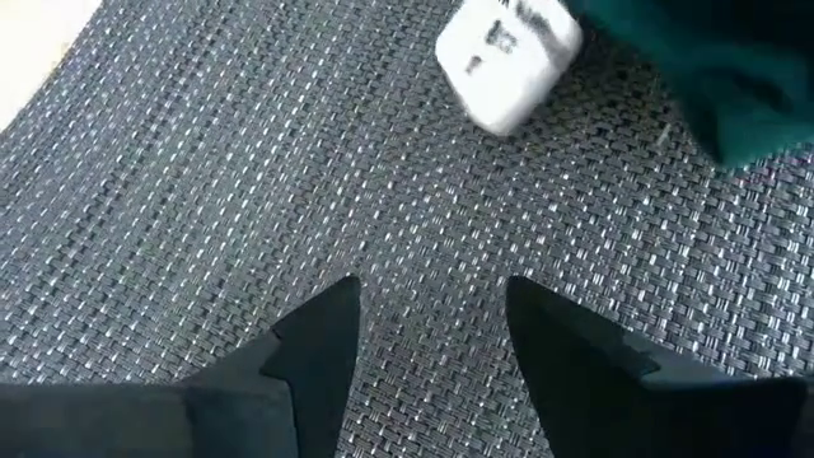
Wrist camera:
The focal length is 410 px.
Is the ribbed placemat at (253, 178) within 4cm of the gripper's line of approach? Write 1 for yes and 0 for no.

0

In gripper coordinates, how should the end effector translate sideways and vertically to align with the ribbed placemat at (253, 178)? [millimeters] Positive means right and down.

(-65, -22)

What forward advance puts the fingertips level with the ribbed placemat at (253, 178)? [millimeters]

46

